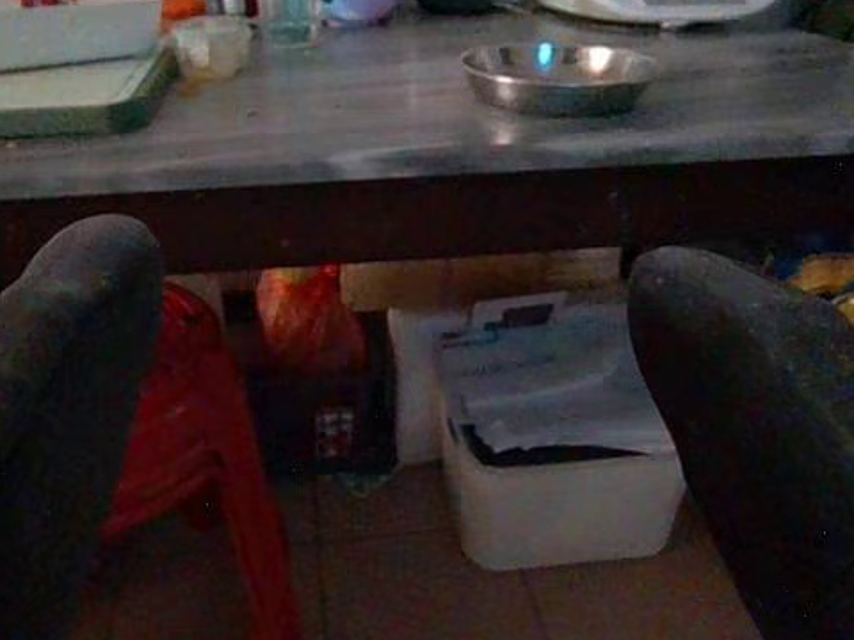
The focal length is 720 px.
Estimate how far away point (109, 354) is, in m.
0.079
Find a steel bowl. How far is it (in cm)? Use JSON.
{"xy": [593, 68], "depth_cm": 59.7}
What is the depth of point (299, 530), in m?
1.056
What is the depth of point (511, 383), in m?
0.945
